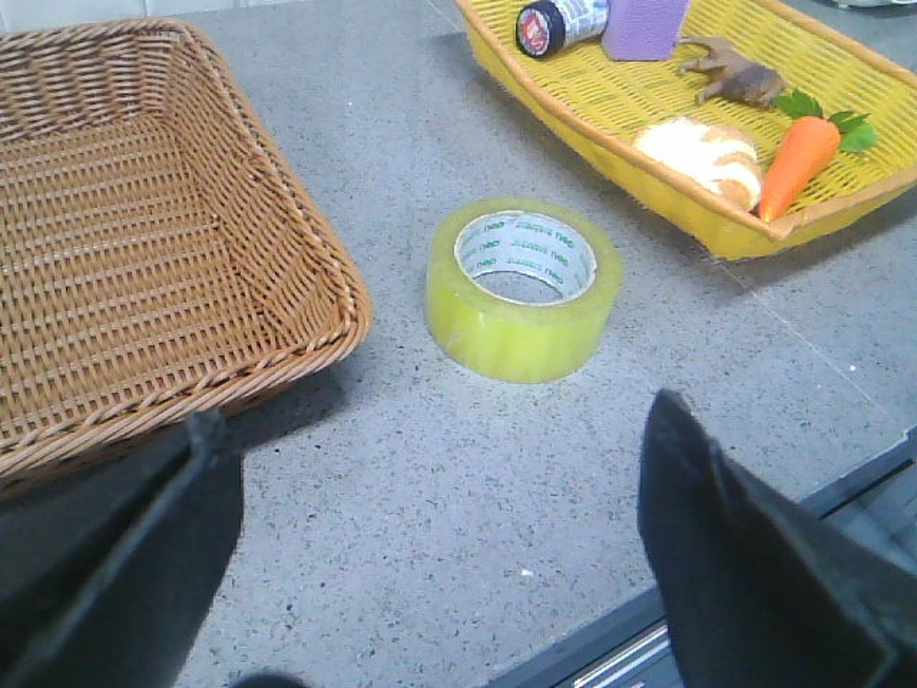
### Looking at the picture, what's the actual width of the tape? Roughly is fine. Tell me briefly.
The breadth of the tape is about 4 in.

### Estimate the real-world distance between the yellow basket at (593, 101) and the brown basket at (176, 280). Roughly is fine. Answer in a sentence.
A straight line from the yellow basket at (593, 101) to the brown basket at (176, 280) would be 15 in long.

### Who's closer to the camera, the tape or the yellow basket at (593, 101)? Answer in a sentence.
Of the tape and the yellow basket at (593, 101), the one in front from the camera's view is the tape.

